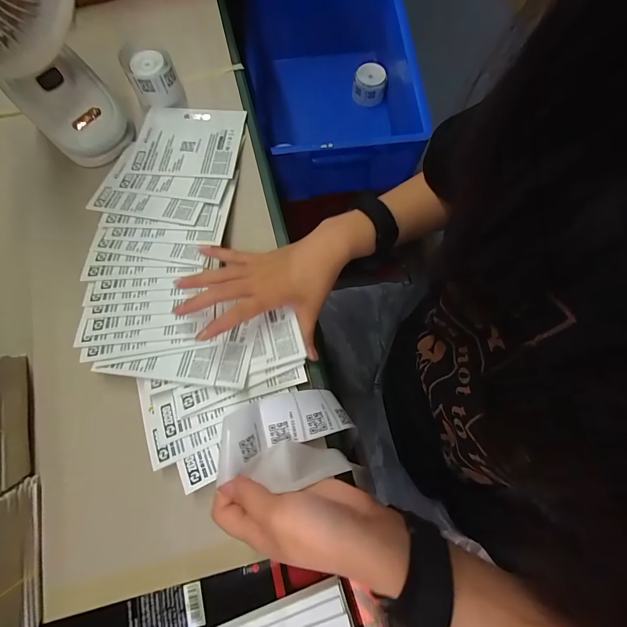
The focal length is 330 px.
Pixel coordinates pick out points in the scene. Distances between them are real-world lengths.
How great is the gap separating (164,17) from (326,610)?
2.230 ft

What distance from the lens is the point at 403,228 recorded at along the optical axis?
35.7 centimetres

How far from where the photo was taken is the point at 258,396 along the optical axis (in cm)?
29.7

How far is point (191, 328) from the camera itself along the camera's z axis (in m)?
0.308

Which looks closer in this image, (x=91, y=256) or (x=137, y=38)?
(x=91, y=256)

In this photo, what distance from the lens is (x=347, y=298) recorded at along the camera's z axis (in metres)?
0.475

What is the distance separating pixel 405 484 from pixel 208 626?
0.244 m

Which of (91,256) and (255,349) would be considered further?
(91,256)

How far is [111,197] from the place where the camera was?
14.03 inches

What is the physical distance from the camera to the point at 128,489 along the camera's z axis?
0.369 m

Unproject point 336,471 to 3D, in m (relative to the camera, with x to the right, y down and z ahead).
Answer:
(0.018, 0.123, 0.258)

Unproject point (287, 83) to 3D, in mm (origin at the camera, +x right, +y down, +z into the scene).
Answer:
(-66, -581, 835)

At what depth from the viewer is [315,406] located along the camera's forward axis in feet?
0.925

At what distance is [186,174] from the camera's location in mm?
365

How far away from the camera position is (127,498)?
36.3 cm

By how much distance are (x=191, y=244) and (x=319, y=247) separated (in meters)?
0.132

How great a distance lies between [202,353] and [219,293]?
0.193ft

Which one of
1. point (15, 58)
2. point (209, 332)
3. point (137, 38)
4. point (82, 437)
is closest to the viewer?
point (209, 332)

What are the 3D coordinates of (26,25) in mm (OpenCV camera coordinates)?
(-264, -265, 305)

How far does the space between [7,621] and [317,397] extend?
10.88 inches

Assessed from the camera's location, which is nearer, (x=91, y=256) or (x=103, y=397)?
(x=91, y=256)

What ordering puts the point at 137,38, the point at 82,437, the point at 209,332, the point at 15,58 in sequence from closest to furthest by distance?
the point at 209,332 → the point at 15,58 → the point at 82,437 → the point at 137,38

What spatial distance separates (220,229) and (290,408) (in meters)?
0.196
